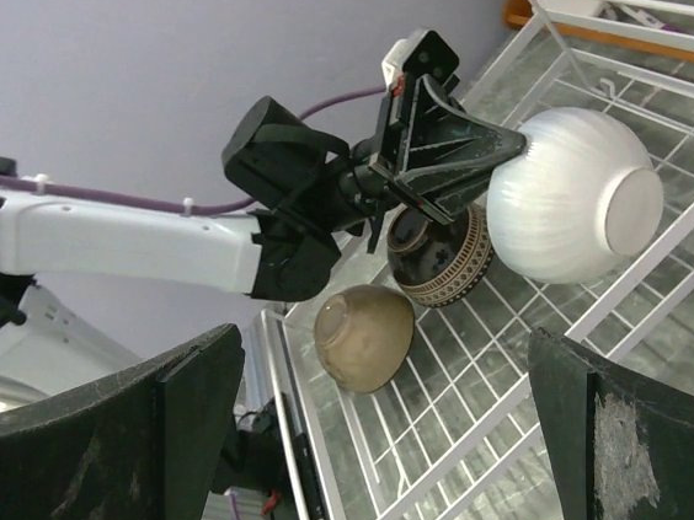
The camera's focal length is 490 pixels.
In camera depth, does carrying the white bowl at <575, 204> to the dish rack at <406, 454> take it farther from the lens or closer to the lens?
farther
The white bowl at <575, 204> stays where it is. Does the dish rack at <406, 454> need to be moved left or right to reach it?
right
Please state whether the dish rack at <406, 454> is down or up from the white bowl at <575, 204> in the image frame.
down
